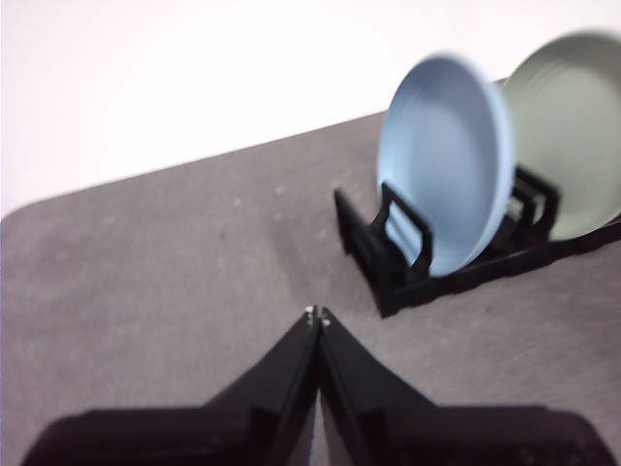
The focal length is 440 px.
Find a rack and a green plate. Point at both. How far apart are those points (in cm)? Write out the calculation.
Rack: pixel (520, 248), depth ≈ 40.7 cm
Green plate: pixel (564, 92), depth ≈ 42.7 cm
Difference in the image plane ≈ 15.8 cm
Depth difference = 42.7 - 40.7 = 2.0 cm
Distance = √(difference in the image plane² + depth difference²) = √(15.8² + 2.0²) = 15.9 cm
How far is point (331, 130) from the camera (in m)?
0.764
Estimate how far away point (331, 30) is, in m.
0.720
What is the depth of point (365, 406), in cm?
7.7
